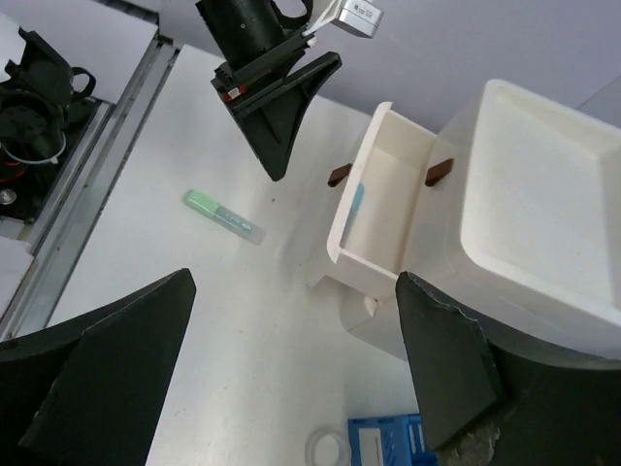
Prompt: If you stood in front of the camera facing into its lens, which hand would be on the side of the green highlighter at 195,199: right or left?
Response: Right

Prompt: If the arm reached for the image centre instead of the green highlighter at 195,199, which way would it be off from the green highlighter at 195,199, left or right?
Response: Right

